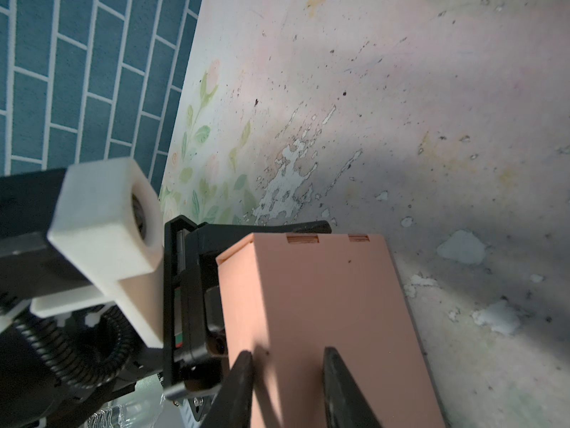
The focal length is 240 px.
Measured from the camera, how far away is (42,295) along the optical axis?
0.265 ft

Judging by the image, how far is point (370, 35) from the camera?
187 mm

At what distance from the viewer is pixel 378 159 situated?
0.568 feet

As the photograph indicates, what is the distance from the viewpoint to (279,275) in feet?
0.324

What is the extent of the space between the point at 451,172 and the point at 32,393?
242 millimetres

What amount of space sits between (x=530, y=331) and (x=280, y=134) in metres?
0.222

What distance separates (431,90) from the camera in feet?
0.502

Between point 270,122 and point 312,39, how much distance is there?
0.262 feet

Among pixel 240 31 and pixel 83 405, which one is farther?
pixel 240 31

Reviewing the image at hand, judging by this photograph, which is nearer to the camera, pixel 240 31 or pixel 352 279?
pixel 352 279

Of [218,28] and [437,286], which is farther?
[218,28]

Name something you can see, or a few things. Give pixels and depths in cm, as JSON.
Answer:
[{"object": "orange paper box", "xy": [307, 315], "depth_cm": 9.9}]

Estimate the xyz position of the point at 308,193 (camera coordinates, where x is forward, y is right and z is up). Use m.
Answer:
(0.216, 0.021, 0.016)

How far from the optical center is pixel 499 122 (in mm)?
128

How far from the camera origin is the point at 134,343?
0.139 m

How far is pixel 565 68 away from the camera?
4.48 inches

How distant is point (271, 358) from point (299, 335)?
1.5 cm

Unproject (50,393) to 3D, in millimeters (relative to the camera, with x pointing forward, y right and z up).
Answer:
(119, -119, -85)
